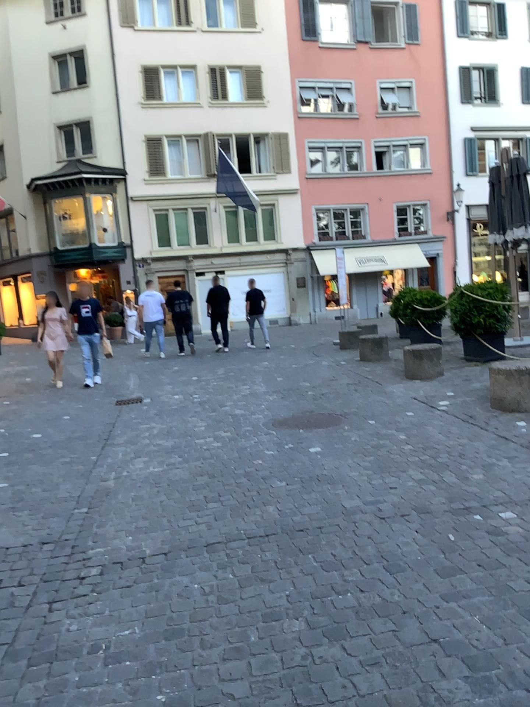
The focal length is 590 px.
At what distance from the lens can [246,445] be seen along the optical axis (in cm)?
498

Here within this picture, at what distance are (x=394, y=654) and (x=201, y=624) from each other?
0.76m

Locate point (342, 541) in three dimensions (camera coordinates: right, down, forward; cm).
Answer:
(39, 97, 294)

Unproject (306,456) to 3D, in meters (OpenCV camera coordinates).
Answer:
(0.32, 0.84, 4.49)

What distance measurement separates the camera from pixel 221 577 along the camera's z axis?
2.69 metres

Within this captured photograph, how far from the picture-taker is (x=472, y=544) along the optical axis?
9.16 feet

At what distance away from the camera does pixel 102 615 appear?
2.47 m

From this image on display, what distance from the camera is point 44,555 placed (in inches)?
124

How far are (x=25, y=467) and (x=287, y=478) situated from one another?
2314 millimetres

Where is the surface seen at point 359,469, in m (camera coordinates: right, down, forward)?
(0.65, 0.85, 4.04)

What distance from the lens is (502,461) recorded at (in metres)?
3.97

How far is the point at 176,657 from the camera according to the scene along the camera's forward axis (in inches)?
83.9

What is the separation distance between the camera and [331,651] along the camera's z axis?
2.06 metres

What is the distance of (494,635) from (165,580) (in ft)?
4.67

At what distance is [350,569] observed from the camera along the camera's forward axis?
2641mm

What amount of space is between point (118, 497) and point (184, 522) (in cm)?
77
